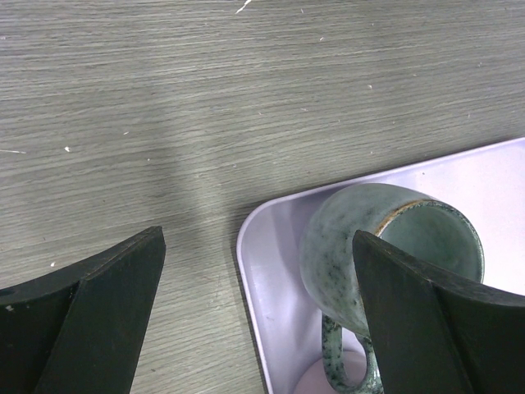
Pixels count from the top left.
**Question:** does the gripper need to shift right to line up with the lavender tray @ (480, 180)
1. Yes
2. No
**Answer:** 1.

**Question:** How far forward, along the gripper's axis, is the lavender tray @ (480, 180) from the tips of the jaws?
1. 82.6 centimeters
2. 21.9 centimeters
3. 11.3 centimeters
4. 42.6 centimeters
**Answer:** 3.

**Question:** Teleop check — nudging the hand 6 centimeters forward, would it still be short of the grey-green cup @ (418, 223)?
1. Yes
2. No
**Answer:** 2.

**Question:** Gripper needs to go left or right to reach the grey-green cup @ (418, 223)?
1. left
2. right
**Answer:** 2.

